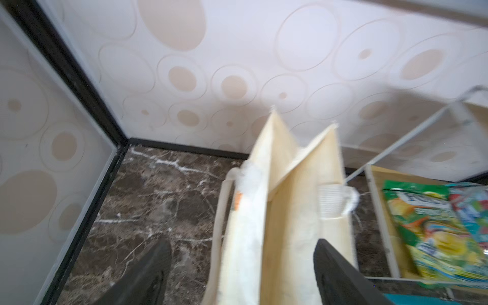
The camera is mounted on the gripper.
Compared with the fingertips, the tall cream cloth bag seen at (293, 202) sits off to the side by 0.078 meters to the right.
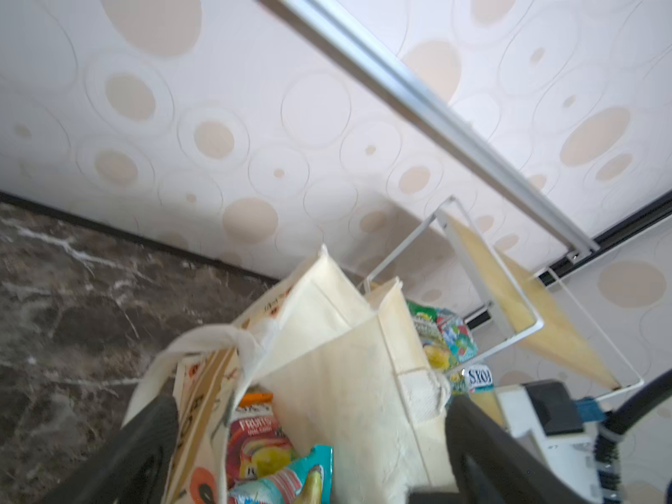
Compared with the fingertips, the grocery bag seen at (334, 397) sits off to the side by 0.028 meters to the right.
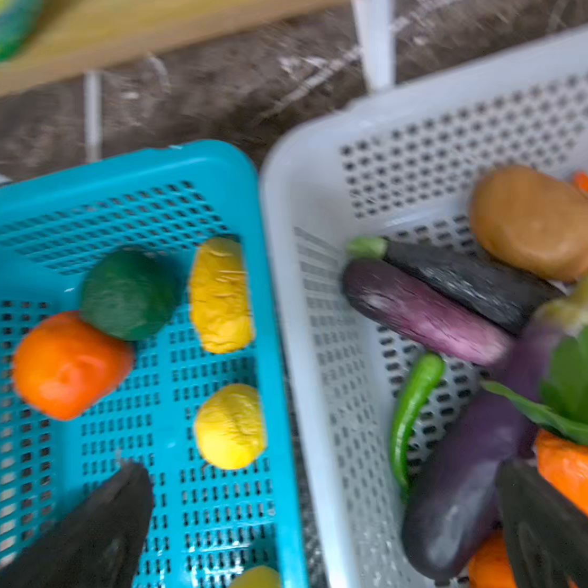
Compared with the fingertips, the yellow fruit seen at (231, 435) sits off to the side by 0.061 meters to the left.
